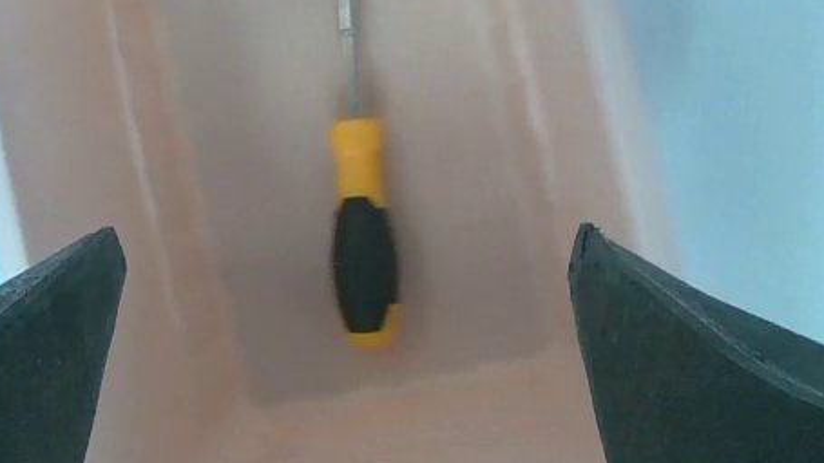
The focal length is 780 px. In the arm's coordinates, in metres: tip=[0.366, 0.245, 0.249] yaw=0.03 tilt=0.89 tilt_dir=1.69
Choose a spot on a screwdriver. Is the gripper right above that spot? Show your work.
Screwdriver: pixel (363, 246)
Spot straight below the gripper: (399, 189)
Offset right in the picture ~ -0.017 m
Offset up in the picture ~ -0.027 m
Picture right, in the arm's axes = (cos(yaw), sin(yaw)) = (cos(0.03), sin(0.03)) = (1.000, 0.030)
Picture up, in the arm's axes = (-sin(yaw), cos(yaw)) = (-0.030, 1.000)
Move = offset right * picture right + offset up * picture up = -0.017 * (1.000, 0.030) + (-0.027) * (-0.030, 1.000) = (-0.016, -0.028) m
New position = tip + move = (0.366, 0.245) + (-0.016, -0.028) = (0.350, 0.217) m
Distance to move = sqrt((-0.016)**2 + (-0.028)**2) = 0.032 m
Lined up (within 0.02 m)? 0.032 >= 0.02, so no
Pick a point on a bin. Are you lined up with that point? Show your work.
Bin: pixel (47, 24)
Spot straight below the gripper: (399, 189)
Offset right in the picture ~ -0.134 m
Offset up in the picture ~ 0.068 m
Picture right, in the arm's axes = (cos(yaw), sin(yaw)) = (cos(0.03), sin(0.03)) = (1.000, 0.030)
Picture up, in the arm's axes = (-sin(yaw), cos(yaw)) = (-0.030, 1.000)
Move = offset right * picture right + offset up * picture up = -0.134 * (1.000, 0.030) + 0.068 * (-0.030, 1.000) = (-0.136, 0.064) m
New position = tip + move = (0.366, 0.245) + (-0.136, 0.064) = (0.230, 0.309) m
Distance to move = sqrt((-0.136)**2 + 0.064**2) = 0.150 m
Lined up (within 0.02 m)? 0.150 >= 0.02, so no
